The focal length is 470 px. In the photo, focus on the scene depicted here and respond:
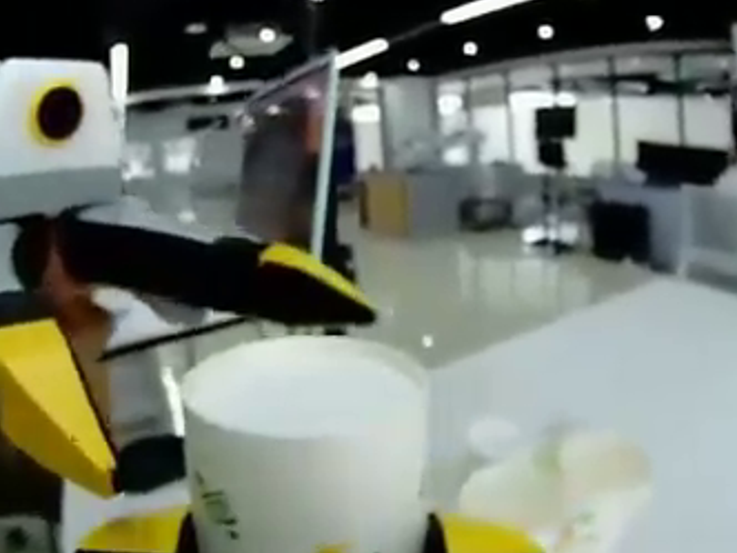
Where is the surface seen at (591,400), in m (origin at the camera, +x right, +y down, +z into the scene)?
(0.275, 0.145, 0.514)

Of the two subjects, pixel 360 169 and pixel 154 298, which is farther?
pixel 360 169

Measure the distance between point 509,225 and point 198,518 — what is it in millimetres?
6007

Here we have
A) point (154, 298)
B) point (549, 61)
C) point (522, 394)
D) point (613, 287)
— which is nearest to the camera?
point (154, 298)

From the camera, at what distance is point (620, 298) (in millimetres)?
862

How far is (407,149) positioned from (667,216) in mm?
3335

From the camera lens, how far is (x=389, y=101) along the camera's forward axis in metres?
5.737

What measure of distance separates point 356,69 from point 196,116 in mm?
2160

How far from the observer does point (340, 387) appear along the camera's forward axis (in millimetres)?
95

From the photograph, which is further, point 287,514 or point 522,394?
point 522,394

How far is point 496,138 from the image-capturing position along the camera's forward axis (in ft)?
18.802

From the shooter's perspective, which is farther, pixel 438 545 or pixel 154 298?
pixel 154 298

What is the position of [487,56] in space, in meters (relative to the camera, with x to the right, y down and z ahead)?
(1.592, -2.829, 5.489)

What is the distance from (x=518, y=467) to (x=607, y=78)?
6084 mm

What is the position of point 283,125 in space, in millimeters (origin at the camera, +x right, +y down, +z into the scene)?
(-104, -193, 570)

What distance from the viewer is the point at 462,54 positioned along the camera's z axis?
5.585 meters

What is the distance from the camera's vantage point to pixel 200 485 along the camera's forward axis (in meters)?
0.086

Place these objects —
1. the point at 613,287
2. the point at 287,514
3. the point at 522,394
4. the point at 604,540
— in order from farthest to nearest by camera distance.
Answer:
the point at 613,287 → the point at 522,394 → the point at 604,540 → the point at 287,514

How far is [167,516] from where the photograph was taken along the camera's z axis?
0.297 ft

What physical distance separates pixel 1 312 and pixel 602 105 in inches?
246.49

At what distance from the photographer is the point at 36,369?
10.1 centimetres

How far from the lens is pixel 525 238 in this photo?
17.291 ft

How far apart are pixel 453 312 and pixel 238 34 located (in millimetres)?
3936
